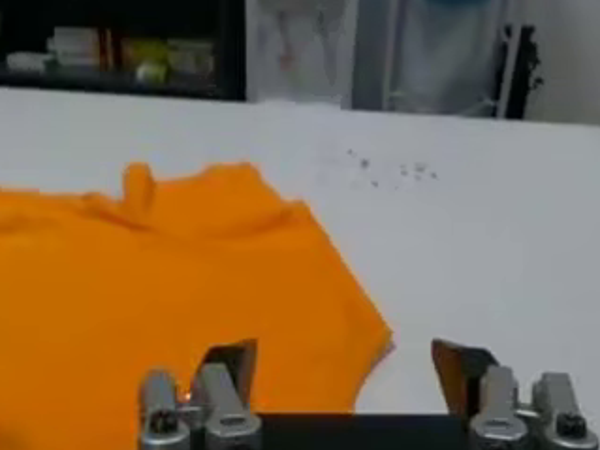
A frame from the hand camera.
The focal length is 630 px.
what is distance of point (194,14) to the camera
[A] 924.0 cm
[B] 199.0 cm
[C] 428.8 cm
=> B
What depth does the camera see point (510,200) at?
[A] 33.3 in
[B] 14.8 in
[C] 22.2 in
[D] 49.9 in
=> C
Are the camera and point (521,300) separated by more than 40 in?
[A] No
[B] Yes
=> A
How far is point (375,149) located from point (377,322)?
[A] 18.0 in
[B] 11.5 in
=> B
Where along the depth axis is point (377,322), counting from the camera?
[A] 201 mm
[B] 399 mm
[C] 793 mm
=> B
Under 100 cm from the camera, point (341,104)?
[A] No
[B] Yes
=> A
